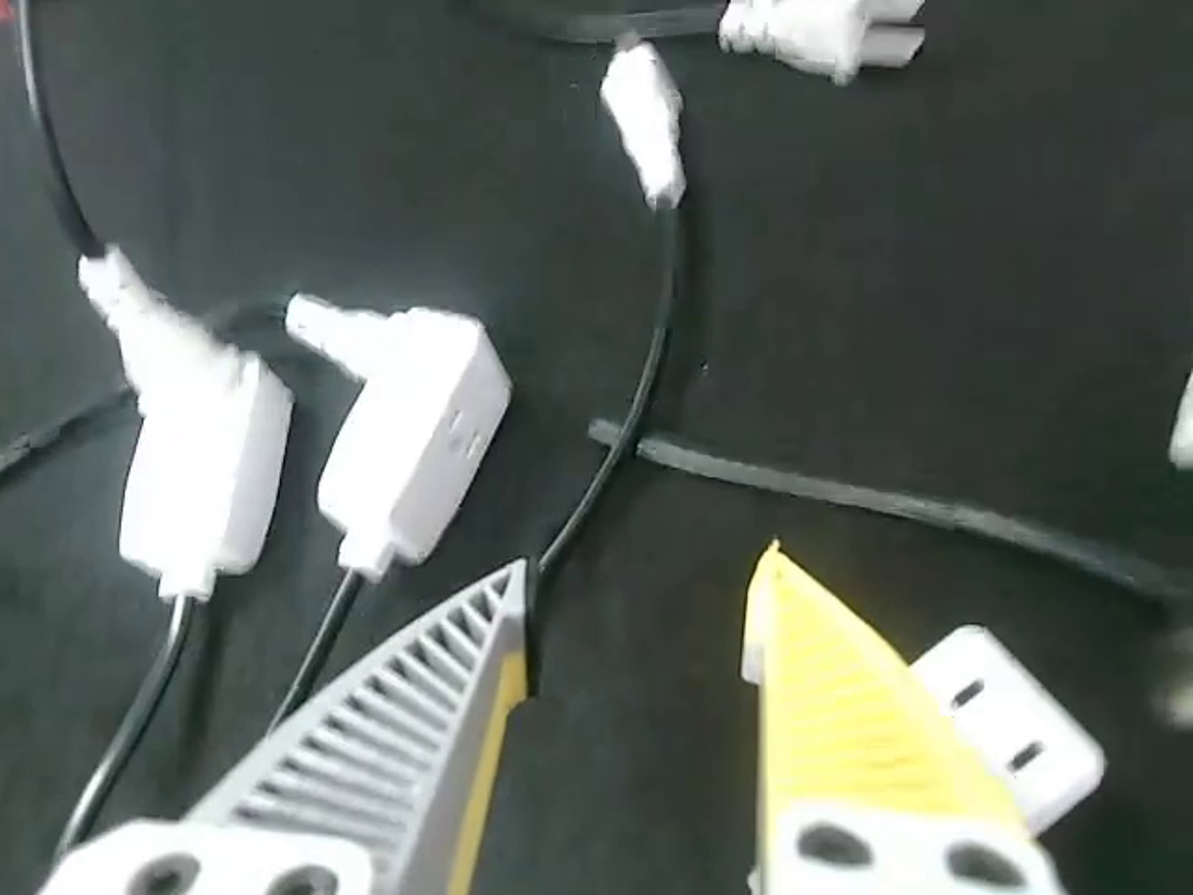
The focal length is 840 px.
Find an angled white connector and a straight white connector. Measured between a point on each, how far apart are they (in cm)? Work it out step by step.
Angled white connector: pixel (414, 426), depth ≈ 18.4 cm
Straight white connector: pixel (196, 457), depth ≈ 19.6 cm
Difference across the image ≈ 5.3 cm
Depth difference = 19.6 - 18.4 = 1.2 cm
Distance = √(difference across the image² + depth difference²) = √(5.3² + 1.2²) = 5.4 cm
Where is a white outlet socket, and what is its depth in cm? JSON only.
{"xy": [1016, 737], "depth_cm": 14.9}
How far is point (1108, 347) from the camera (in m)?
0.19
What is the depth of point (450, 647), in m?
0.11
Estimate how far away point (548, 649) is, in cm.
18.3
